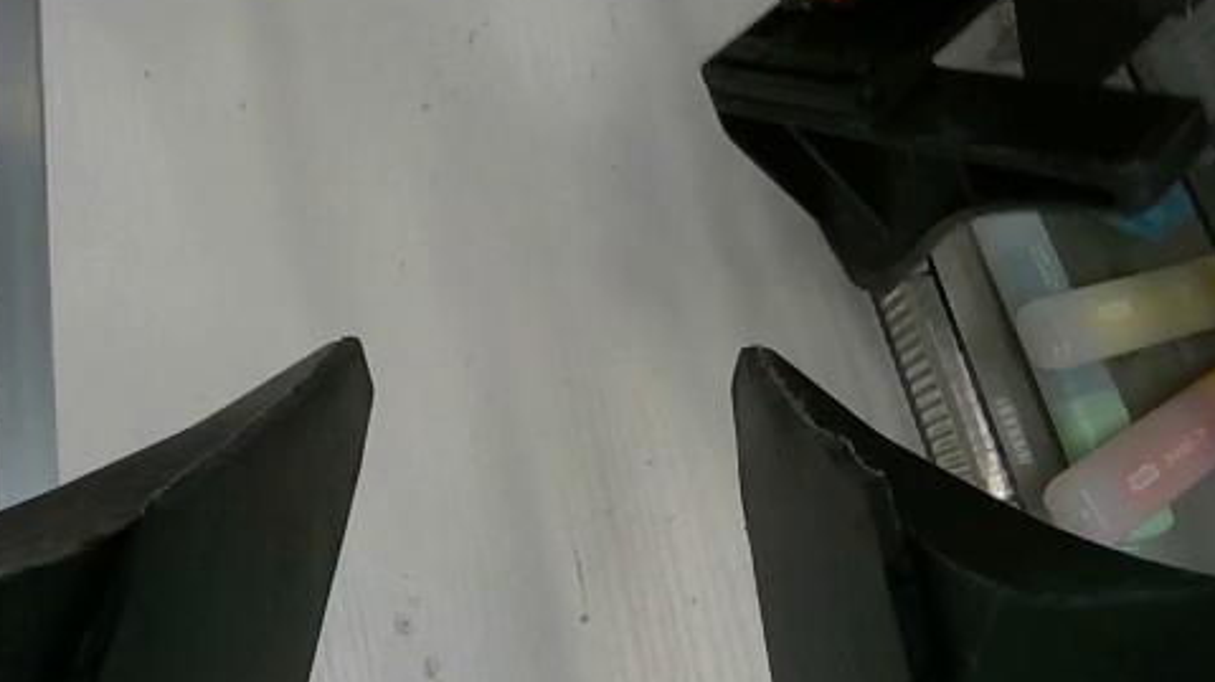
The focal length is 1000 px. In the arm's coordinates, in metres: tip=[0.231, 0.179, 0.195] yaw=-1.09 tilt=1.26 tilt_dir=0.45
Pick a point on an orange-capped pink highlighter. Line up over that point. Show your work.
Orange-capped pink highlighter: at (1185, 437)
Spot straight below the gripper: (519, 518)
Gap right in the image ≈ 0.207 m
Gap up in the image ≈ 0.025 m
Image right, in the arm's axes = (cos(yaw), sin(yaw)) = (cos(-1.09), sin(-1.09)) = (0.462, -0.887)
Image up, in the arm's axes = (-sin(yaw), cos(yaw)) = (0.887, 0.462)
Move = gap right × image right + gap up × image up = 0.207 × (0.462, -0.887) + 0.025 × (0.887, 0.462) = (0.118, -0.172) m
Target = tip + move = (0.231, 0.179) + (0.118, -0.172) = (0.349, 0.007) m
Distance to move = √(0.118² + (-0.172)²) = 0.209 m
Lined up before the move (within 0.02 m)? 0.209 ≥ 0.02, so no
